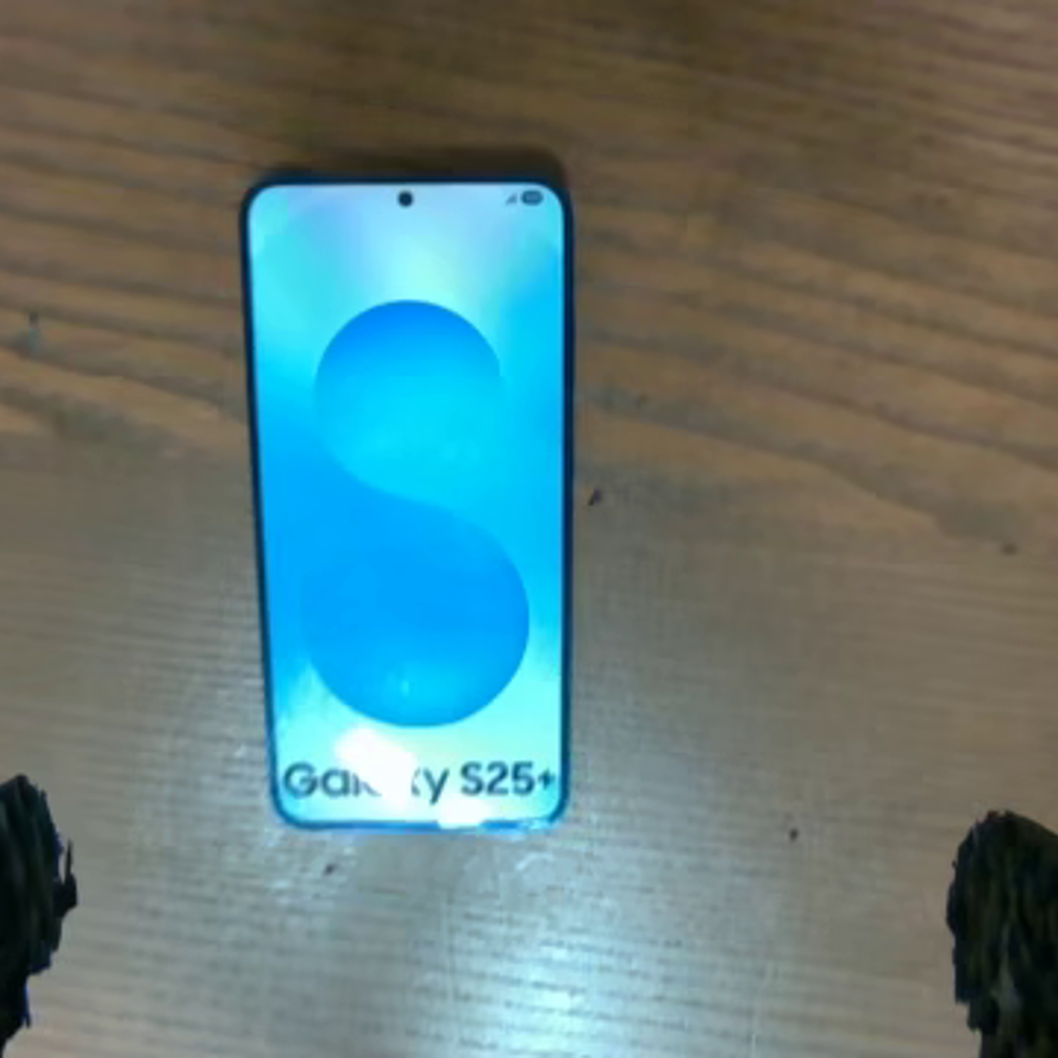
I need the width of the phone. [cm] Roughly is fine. 7
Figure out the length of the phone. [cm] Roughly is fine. 15
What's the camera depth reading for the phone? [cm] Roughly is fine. 21
